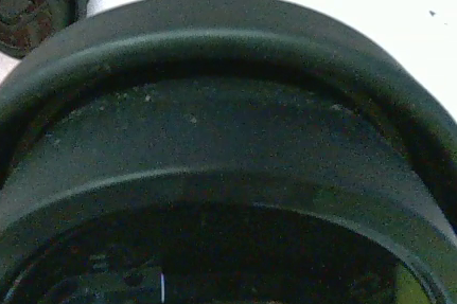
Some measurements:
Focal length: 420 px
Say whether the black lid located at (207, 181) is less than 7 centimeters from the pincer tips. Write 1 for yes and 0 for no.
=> 1
